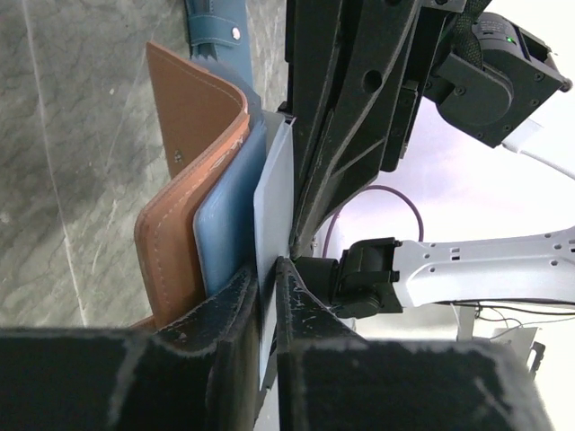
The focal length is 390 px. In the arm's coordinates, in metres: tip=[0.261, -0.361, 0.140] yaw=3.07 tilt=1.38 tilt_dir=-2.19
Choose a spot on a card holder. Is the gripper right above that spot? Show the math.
Card holder: pixel (201, 103)
Spot straight below the gripper: (37, 259)
Error right in the image ~ -0.011 m, after correcting for the viewing angle (in raw pixels, the point is right of the landing spot)
Error up in the image ~ 0.062 m
Image right, in the arm's axes = (cos(yaw), sin(yaw)) = (cos(3.07), sin(3.07)) = (-0.997, 0.072)
Image up, in the arm's axes = (-sin(yaw), cos(yaw)) = (-0.072, -0.997)
Move = error right * image right + error up * image up = -0.011 * (-0.997, 0.072) + 0.062 * (-0.072, -0.997) = (0.007, -0.063) m
Target = tip + move = (0.261, -0.361) + (0.007, -0.063) = (0.268, -0.424) m
Distance to move = sqrt(0.007**2 + (-0.063)**2) = 0.063 m
Lined up (within 0.02 m)? 0.063 >= 0.02, so no
